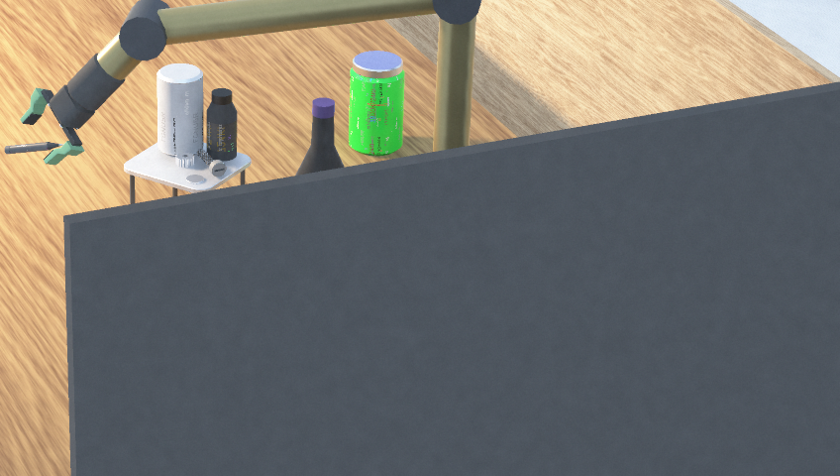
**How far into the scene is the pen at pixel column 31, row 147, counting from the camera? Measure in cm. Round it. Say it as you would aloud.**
three hundred forty-six centimetres

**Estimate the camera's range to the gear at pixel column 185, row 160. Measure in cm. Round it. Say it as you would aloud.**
three hundred ninety-six centimetres

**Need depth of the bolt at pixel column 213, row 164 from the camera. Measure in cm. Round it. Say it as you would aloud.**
three hundred ninety-three centimetres

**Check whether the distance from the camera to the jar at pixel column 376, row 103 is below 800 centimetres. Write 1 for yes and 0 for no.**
1

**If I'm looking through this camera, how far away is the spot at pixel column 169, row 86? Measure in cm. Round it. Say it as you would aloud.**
three hundred ninety-four centimetres

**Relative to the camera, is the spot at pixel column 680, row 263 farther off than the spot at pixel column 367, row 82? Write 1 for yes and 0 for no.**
0

